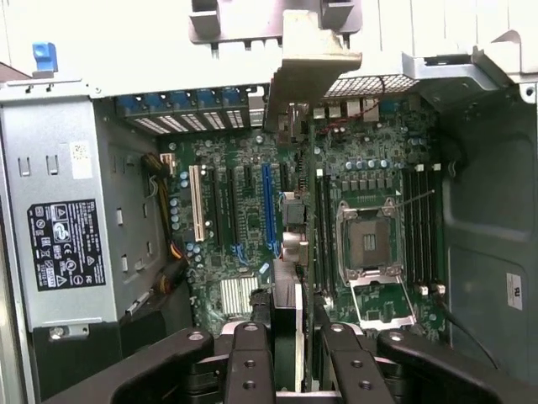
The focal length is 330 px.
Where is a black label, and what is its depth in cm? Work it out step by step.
Pixel: (66, 243)
Edge pixels: (60, 202), (71, 288)
Size in the image = sqrt((71 - 60)^2 + (288 - 202)^2) = 87 px
Real size: about 6.4 cm
Depth = focal length * real size / size in the image = 330 * 6.4 / 87 = 24.3 cm
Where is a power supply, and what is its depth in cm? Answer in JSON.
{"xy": [59, 152], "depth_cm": 23.6}
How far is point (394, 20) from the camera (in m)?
0.401
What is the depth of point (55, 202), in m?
0.239
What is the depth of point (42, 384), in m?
0.246
